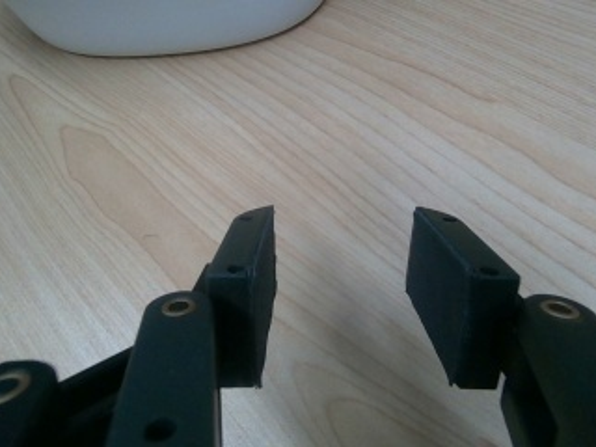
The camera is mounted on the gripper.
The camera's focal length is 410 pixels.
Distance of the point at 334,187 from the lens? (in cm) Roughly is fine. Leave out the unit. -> 16
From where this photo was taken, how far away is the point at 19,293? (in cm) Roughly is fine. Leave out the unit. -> 16
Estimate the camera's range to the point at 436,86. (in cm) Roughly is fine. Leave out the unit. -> 17
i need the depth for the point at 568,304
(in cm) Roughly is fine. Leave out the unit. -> 7
